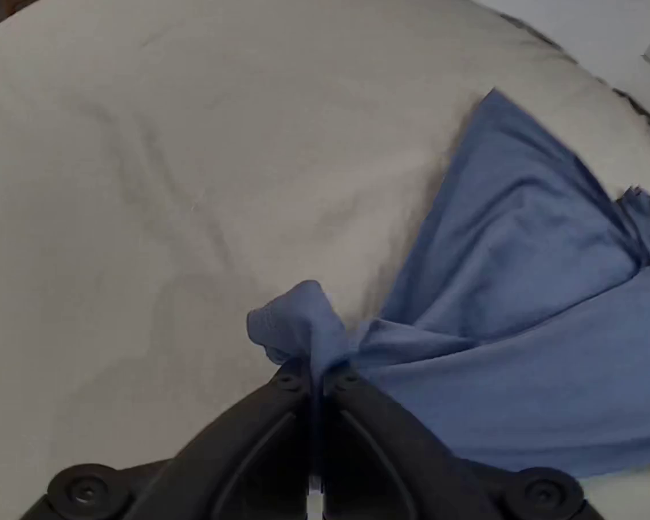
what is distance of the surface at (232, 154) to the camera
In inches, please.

8.5

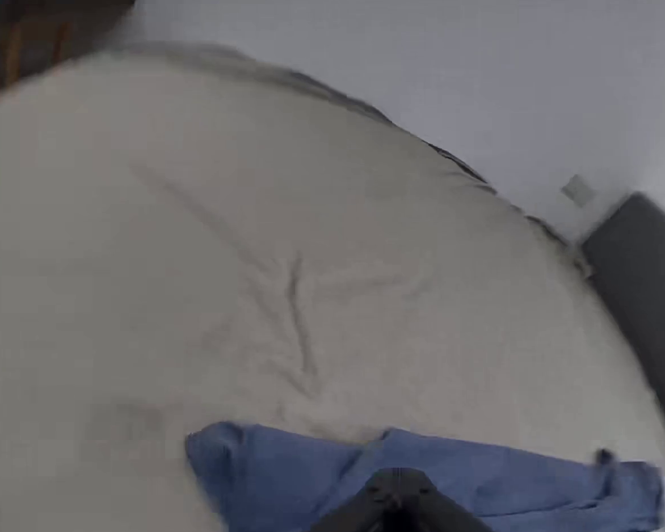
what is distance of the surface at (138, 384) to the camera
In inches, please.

6.3

